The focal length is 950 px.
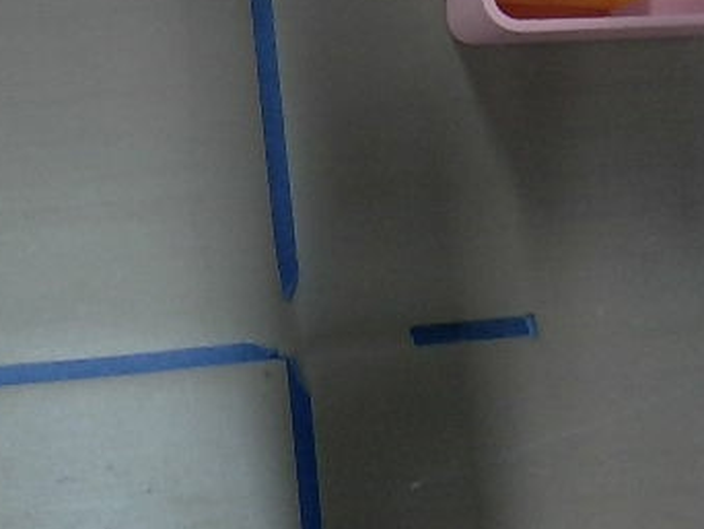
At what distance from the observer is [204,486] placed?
0.466m

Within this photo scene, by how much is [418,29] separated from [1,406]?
0.271 meters

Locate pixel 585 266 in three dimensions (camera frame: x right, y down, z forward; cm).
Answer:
(11.1, 0.1, 47.6)

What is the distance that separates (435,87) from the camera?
1.508ft

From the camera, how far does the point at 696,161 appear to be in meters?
0.477

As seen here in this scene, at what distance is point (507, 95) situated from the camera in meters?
0.464

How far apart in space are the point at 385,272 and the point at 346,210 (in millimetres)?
35

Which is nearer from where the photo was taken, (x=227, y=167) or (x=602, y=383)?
(x=227, y=167)

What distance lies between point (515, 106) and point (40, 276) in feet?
0.793

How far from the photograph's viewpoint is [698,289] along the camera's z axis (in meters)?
0.483

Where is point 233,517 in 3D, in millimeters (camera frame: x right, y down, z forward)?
(-58, 125, 469)

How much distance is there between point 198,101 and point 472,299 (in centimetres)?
16.2

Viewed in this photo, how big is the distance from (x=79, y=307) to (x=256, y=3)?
16.8cm

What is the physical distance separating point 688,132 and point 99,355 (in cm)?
30.1

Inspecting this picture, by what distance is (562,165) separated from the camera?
0.470 meters

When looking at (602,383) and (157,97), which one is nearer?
(157,97)

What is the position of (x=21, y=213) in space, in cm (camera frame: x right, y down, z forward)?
(-15.8, -2.5, 44.4)

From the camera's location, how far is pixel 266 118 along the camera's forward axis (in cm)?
45.2

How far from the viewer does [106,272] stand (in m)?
0.451

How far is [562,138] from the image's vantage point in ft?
1.538
